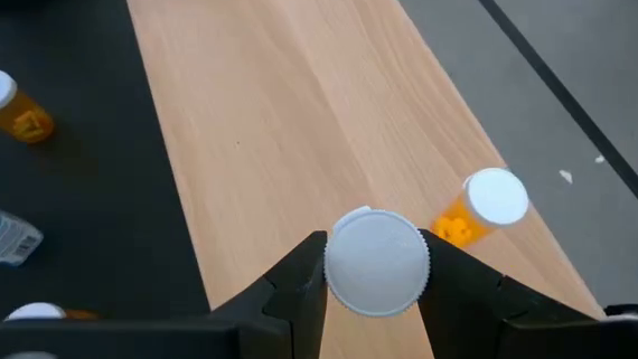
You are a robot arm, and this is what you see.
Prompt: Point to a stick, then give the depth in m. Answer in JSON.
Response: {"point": null, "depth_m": null}

Prompt: Locate a white-capped medicine bottle and estimate the distance from the camera (m). Answer in JSON.
Response: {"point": [376, 262], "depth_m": 0.09}

Prompt: please estimate depth for the surface at [419, 114]
Use m. Answer in JSON.
Response: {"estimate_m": 0.24}

